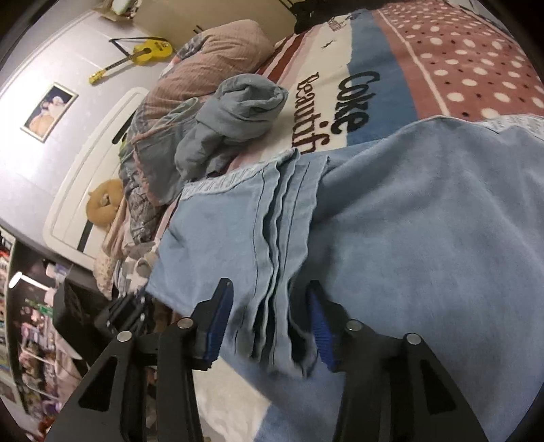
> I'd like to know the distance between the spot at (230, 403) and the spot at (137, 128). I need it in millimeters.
755 millimeters
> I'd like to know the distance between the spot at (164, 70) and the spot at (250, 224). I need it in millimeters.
1124 millimeters
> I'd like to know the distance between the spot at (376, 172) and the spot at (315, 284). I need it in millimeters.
79 millimeters
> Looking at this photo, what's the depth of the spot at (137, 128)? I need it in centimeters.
54 centimeters
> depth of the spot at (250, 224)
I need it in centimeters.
14 centimeters
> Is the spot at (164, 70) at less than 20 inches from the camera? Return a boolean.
false
